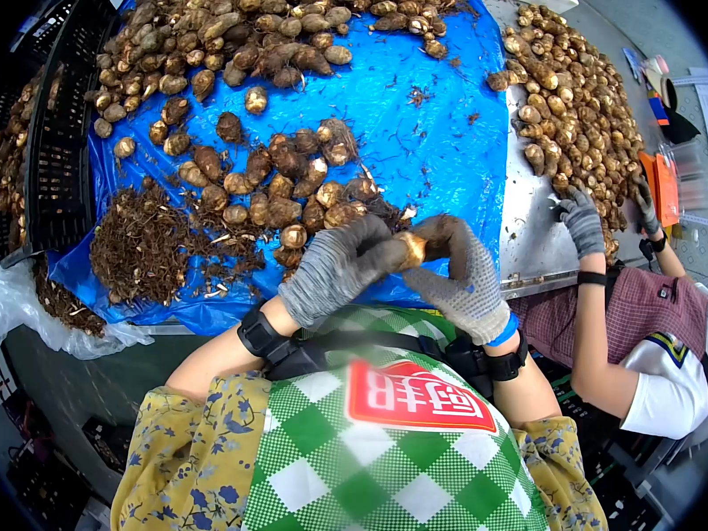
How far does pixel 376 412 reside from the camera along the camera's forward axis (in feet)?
0.587

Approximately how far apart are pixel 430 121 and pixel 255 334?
1.382 feet

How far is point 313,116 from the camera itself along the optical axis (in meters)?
0.390

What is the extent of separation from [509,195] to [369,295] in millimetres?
331

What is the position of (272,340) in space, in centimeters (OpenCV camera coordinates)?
(-7.7, 7.1, 24.2)

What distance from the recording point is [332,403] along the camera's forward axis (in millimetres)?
182

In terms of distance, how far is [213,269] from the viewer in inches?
16.03

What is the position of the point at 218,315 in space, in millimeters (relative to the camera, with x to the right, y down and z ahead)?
(-223, 81, 401)

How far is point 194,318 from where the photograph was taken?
0.398m

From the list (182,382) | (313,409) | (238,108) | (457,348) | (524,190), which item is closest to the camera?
(313,409)

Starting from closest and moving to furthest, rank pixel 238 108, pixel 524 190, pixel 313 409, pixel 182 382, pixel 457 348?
pixel 313 409 < pixel 182 382 < pixel 457 348 < pixel 238 108 < pixel 524 190

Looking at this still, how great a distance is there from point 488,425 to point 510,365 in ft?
0.323

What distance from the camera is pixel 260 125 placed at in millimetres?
383

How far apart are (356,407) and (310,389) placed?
0.127ft

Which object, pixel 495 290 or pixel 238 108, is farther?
pixel 238 108

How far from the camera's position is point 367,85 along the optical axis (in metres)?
0.385

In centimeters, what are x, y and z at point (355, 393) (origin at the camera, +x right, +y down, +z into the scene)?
(0.2, 9.8, 19.1)

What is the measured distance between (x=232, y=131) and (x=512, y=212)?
515mm

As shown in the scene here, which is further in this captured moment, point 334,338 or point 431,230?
point 334,338

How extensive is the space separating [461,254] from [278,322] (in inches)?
7.04

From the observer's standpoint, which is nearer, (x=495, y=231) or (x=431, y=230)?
(x=431, y=230)

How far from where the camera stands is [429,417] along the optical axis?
0.579ft

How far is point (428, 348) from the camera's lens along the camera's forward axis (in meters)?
0.294
